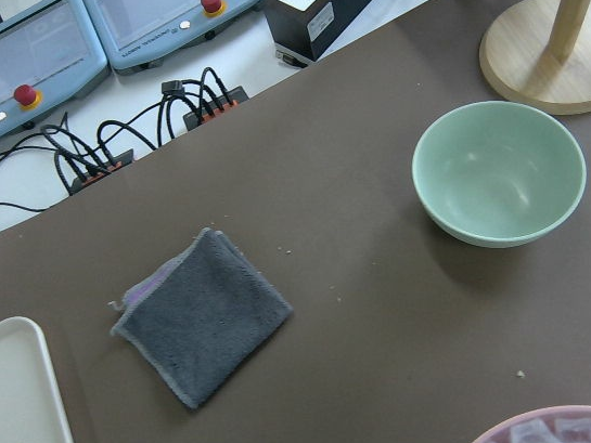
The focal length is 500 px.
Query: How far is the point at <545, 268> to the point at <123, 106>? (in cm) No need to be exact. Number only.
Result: 61
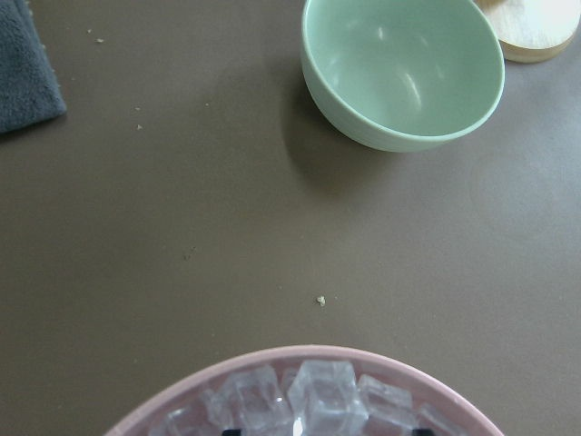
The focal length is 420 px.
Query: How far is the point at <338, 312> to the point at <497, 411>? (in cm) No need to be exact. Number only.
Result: 12
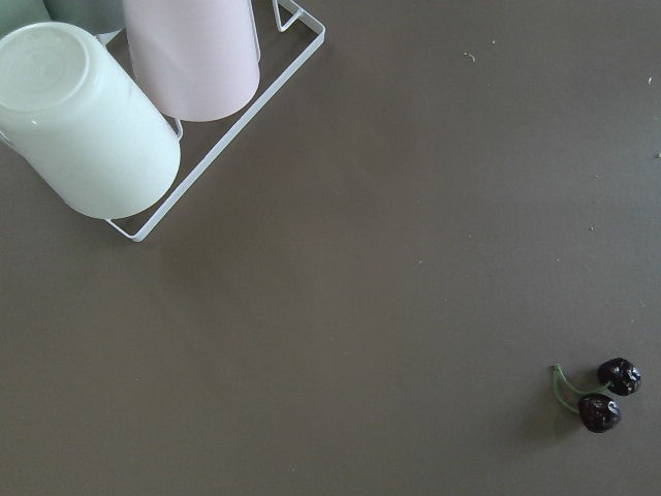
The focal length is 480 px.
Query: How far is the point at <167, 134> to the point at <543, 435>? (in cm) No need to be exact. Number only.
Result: 34
